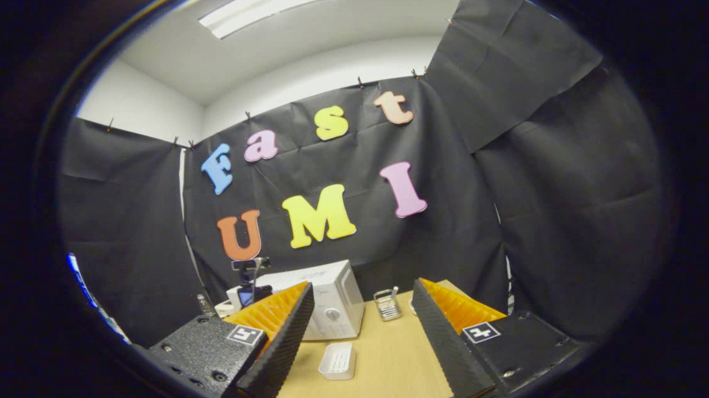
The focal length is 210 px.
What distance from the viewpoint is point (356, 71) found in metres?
1.331

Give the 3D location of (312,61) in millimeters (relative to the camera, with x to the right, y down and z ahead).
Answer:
(-403, -1514, 1518)

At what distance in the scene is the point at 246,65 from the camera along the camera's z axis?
1506mm

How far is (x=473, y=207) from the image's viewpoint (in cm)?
87.2

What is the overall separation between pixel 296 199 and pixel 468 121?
3.278ft

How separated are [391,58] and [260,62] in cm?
139.0

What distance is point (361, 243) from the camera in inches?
37.30

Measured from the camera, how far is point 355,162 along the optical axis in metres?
1.039

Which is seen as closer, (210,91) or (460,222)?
(460,222)

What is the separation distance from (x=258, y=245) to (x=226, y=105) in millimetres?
1767

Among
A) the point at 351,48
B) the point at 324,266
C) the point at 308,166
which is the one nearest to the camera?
the point at 324,266

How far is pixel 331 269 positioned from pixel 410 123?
3.034 ft

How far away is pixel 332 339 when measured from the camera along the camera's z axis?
504 millimetres

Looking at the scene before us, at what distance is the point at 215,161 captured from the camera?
110.9 centimetres

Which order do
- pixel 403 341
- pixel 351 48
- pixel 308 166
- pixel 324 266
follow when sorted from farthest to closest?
1. pixel 351 48
2. pixel 308 166
3. pixel 324 266
4. pixel 403 341

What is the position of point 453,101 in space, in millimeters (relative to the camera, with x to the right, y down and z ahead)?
(533, -599, 886)

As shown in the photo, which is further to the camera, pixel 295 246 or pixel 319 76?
pixel 319 76

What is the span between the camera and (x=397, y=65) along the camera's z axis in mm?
1213

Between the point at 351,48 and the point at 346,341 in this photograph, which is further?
the point at 351,48

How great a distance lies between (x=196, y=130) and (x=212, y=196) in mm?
1332

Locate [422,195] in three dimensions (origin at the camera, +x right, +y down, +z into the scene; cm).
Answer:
(33.1, -2.0, 95.0)

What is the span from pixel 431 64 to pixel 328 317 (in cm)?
149.1

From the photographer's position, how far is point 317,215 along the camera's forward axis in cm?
100.9
